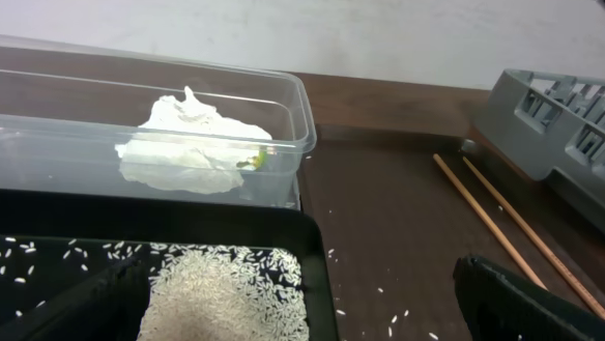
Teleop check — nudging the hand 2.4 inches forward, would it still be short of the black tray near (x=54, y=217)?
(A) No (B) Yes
(B) Yes
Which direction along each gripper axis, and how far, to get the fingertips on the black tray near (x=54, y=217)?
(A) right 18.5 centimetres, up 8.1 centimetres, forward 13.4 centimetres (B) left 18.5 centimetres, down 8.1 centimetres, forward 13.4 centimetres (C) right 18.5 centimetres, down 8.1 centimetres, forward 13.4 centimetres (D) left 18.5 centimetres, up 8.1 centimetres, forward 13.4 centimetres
(B) left 18.5 centimetres, down 8.1 centimetres, forward 13.4 centimetres
